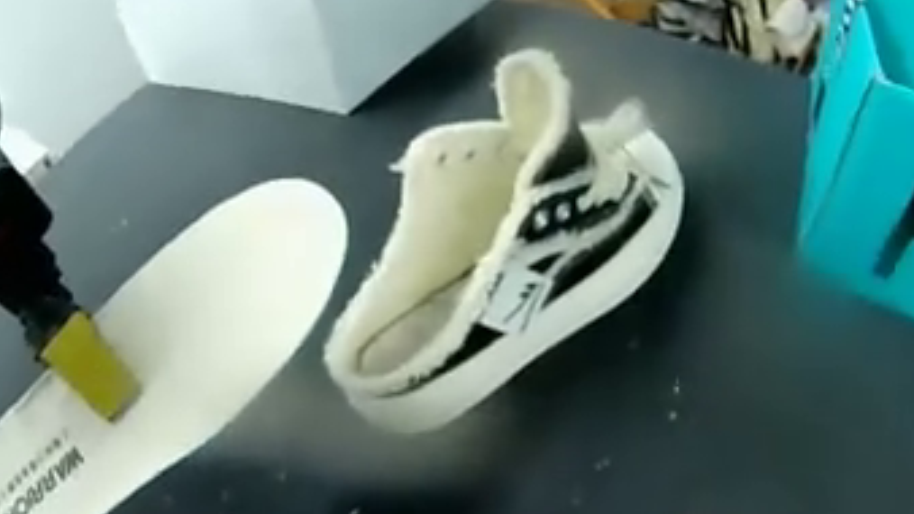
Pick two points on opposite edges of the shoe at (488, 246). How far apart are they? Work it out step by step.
Real size ≈ 13.3 cm
Edges: (406, 156), (567, 334)
Apparent size = √((567 - 406)² + (334 - 156)²) = 240 px
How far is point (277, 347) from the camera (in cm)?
20.8
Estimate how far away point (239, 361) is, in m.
0.207
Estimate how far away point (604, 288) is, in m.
0.322
